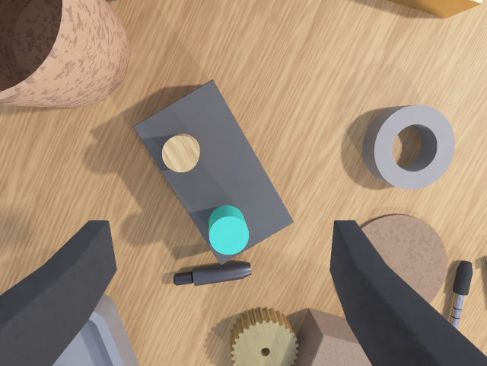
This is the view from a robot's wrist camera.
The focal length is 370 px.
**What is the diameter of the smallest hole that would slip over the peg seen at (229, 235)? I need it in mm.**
22 mm.

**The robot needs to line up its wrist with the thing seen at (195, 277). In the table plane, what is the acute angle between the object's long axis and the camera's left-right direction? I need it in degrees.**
6°.

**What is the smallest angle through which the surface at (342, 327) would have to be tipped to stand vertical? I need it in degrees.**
0°.

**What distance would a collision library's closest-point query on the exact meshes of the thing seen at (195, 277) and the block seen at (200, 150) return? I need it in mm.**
10 mm.

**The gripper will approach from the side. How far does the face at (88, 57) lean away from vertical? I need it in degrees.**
0°.

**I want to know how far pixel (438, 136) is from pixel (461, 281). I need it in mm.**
118 mm.

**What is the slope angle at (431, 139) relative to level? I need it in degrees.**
90°.

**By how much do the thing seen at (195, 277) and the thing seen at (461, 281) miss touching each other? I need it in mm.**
161 mm.

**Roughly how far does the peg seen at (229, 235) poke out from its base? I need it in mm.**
26 mm.

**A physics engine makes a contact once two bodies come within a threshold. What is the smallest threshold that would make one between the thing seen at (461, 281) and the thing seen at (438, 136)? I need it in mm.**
76 mm.

